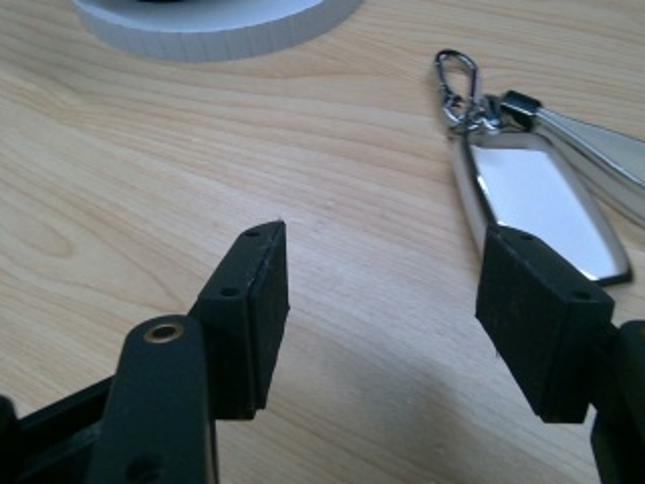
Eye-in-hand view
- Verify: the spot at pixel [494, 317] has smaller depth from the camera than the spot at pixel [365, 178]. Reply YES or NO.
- YES
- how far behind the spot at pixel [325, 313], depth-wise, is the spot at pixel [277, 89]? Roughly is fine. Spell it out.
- Six centimetres
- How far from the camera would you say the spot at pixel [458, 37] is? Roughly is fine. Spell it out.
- Twenty-one centimetres
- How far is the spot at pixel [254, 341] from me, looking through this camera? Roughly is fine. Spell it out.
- Seven centimetres
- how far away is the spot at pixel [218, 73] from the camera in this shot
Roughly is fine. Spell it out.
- Twenty centimetres
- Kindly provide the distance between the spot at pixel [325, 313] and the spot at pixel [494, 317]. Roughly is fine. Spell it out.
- Six centimetres
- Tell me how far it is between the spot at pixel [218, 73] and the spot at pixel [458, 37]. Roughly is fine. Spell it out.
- Twelve centimetres
